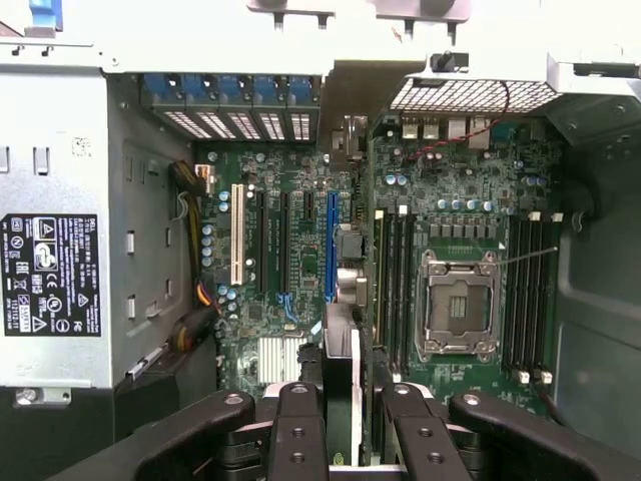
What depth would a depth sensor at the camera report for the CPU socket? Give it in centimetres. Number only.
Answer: 35.5
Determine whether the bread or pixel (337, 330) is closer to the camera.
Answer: Not in this picture
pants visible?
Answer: No
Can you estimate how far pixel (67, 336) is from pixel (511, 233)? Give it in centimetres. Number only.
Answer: 34.2
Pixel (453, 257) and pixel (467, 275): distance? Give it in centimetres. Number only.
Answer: 2.0
